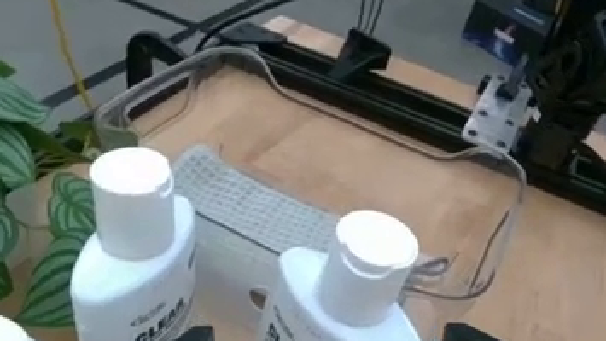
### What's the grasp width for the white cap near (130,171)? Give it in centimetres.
around 2.5 centimetres

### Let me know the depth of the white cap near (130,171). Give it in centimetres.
around 17.9 centimetres

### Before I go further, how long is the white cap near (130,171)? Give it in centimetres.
around 3.7 centimetres

